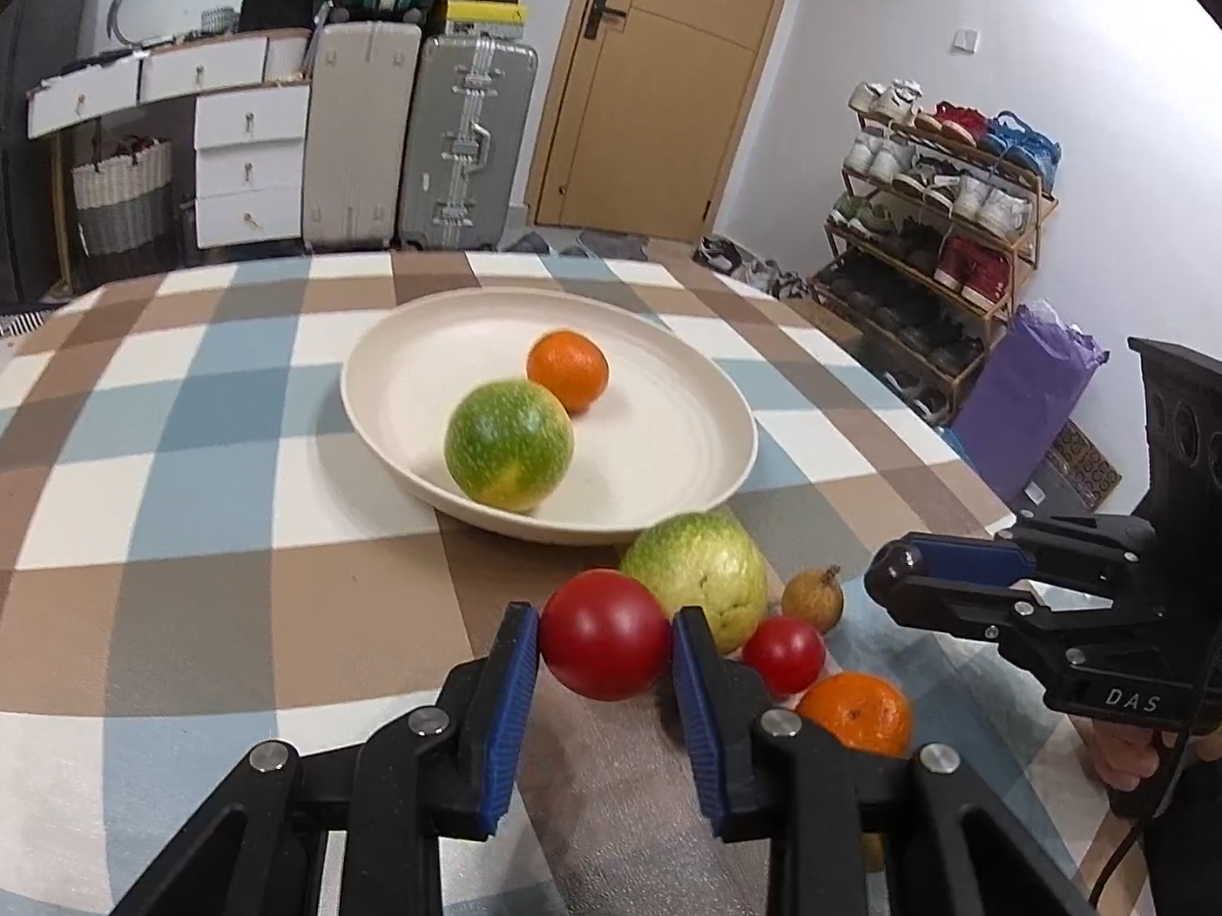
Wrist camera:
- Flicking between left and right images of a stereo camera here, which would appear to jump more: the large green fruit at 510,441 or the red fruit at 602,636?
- the red fruit
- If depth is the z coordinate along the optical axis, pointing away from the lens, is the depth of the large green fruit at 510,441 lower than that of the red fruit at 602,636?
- no
